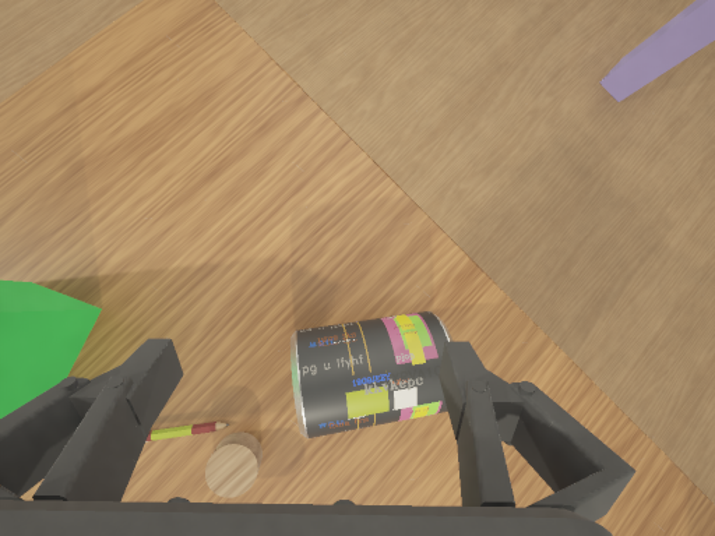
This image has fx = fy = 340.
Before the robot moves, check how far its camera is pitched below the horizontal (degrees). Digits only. 80
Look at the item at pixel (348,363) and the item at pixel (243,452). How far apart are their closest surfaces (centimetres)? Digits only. 4.0
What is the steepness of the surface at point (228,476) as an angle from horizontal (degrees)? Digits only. 0
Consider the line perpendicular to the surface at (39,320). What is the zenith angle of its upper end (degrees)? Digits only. 90
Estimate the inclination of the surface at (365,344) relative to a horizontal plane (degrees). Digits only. 41
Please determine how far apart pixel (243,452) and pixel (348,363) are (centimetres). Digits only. 11.1
